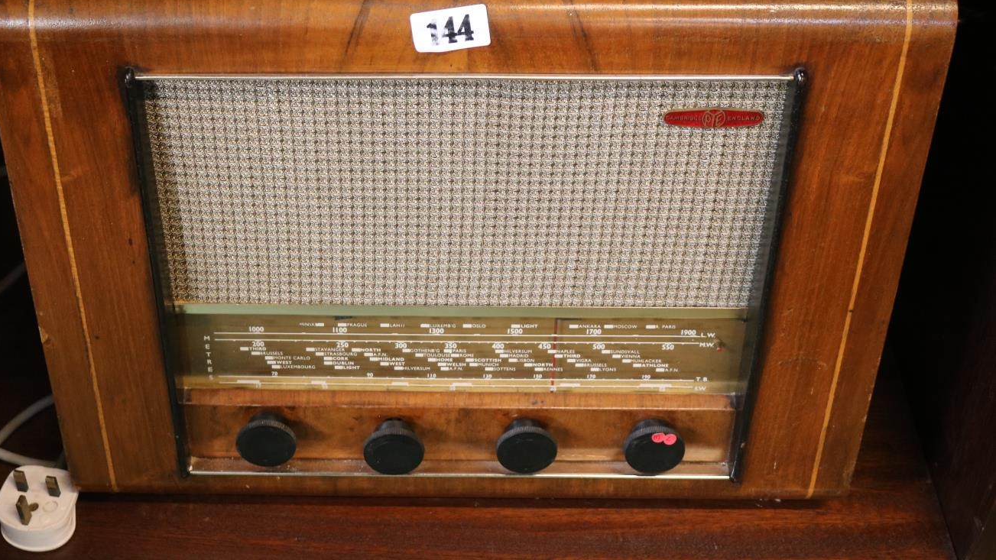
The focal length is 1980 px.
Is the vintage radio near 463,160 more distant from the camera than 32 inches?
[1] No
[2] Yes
2
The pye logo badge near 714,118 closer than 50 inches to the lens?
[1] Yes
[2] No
1
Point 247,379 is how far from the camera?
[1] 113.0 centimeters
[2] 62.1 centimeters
1
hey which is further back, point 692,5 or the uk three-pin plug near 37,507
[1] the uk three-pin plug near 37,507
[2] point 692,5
1
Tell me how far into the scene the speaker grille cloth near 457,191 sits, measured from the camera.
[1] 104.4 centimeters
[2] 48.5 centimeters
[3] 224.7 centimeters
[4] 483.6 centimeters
1
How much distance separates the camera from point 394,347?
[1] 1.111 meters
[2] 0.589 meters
1
